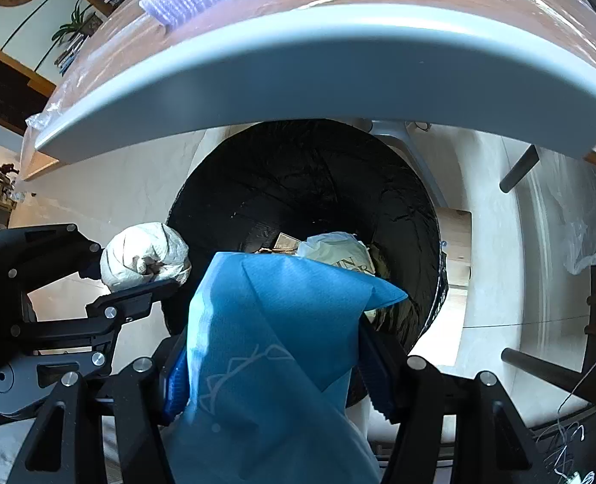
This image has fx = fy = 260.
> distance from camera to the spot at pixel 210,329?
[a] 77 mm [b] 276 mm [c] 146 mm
[a] 77 mm
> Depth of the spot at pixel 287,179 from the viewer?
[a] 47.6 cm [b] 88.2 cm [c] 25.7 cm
[c] 25.7 cm
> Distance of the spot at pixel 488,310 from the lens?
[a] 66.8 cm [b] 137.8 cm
[a] 66.8 cm
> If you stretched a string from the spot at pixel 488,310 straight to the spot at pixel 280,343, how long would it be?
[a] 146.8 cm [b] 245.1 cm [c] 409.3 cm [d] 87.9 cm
[d] 87.9 cm
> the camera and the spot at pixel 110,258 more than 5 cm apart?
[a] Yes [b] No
[a] Yes
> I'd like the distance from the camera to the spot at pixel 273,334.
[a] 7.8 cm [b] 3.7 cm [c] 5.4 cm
[a] 7.8 cm
